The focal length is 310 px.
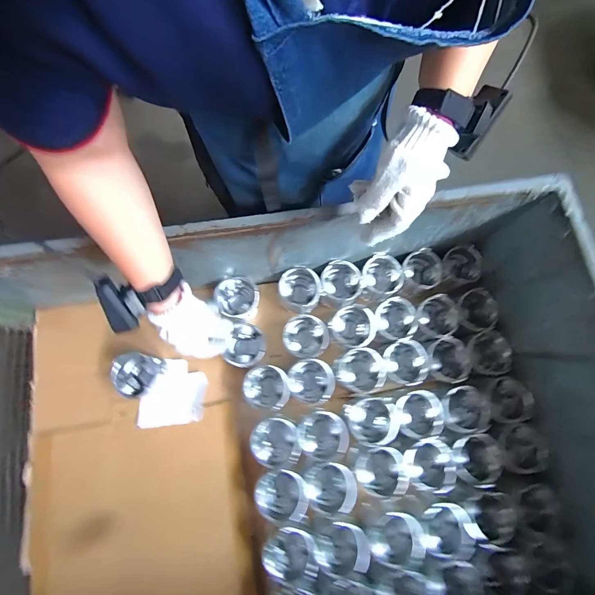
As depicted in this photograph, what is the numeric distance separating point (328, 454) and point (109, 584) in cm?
48.1

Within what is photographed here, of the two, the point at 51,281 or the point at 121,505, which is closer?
the point at 51,281

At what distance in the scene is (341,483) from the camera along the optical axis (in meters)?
0.61

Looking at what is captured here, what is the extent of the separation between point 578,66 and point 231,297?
237.4 cm

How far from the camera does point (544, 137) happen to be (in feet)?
6.13

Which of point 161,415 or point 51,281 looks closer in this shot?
point 51,281

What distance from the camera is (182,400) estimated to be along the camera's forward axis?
2.218 ft

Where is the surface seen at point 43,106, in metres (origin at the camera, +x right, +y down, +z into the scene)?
(-0.186, -0.140, 0.231)

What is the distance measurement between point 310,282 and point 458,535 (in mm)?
562

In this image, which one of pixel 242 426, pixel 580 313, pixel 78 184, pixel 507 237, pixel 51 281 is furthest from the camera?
pixel 242 426

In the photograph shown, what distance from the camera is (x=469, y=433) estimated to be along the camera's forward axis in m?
0.62

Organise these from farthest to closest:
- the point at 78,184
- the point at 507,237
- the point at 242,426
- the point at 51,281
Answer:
the point at 242,426 → the point at 507,237 → the point at 51,281 → the point at 78,184

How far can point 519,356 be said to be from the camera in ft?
2.11

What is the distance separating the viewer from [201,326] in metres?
0.47

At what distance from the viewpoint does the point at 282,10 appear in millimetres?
166

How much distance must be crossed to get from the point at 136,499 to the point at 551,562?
2.691 ft

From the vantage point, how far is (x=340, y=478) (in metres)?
0.62

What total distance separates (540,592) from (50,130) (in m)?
0.98

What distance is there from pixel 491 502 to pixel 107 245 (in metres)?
0.80

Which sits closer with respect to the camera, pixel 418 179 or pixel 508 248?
pixel 418 179

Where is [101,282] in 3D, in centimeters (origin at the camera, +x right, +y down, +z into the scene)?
(-22.8, -1.7, 36.6)

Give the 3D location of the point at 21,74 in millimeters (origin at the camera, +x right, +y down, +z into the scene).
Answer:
(-172, -139, 195)

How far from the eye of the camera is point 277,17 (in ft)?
0.55
